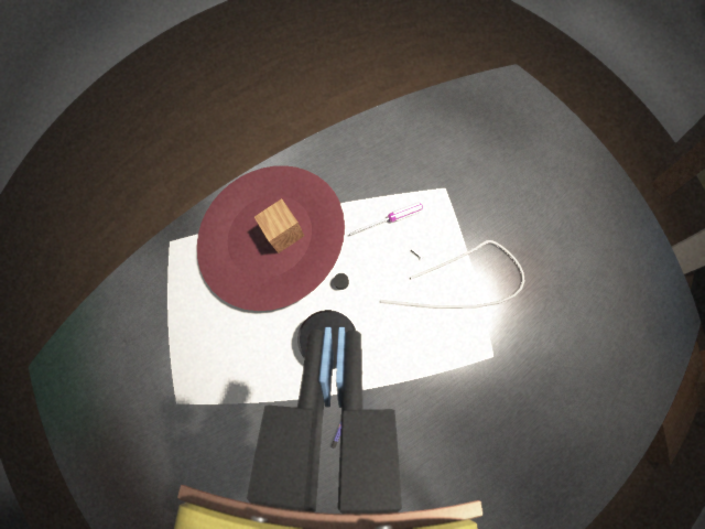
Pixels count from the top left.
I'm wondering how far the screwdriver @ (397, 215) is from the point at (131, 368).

Approx. 57.7 cm.

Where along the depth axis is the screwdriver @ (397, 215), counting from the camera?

Approx. 44.1 cm.

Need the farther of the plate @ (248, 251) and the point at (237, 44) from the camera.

The point at (237, 44).

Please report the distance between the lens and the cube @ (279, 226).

Approx. 39.8 cm.

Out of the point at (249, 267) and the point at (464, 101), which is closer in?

The point at (249, 267).

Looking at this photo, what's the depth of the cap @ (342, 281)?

Approx. 41.1 cm.

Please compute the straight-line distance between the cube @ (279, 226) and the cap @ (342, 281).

Approx. 12.5 cm.

